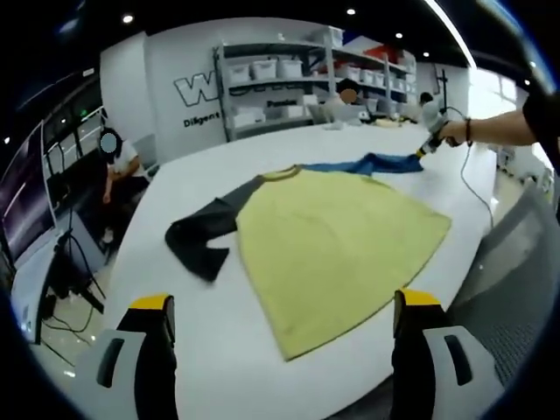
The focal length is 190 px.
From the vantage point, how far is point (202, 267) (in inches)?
9.99

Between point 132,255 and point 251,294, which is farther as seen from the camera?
point 132,255

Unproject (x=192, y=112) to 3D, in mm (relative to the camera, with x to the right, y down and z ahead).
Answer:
(-1279, -1345, 2109)

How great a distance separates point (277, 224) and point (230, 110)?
1.971 m

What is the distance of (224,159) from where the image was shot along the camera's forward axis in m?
0.741

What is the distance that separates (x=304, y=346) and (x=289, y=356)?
1.9 centimetres

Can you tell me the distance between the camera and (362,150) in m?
0.647

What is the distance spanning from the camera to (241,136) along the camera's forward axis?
247.3cm

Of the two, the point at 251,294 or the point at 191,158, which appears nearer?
the point at 251,294

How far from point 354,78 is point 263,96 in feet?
5.130

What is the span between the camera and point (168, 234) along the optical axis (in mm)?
321

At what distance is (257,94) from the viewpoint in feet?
7.938

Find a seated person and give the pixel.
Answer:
[117,166]

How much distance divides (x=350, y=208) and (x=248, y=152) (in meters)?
0.570

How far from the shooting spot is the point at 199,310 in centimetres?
19.7

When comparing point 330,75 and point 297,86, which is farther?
point 297,86

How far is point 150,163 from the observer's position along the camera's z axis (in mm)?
1600

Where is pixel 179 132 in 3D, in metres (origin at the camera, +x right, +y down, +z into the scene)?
(-1.455, -1.069, 2.148)

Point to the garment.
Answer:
(338, 241)
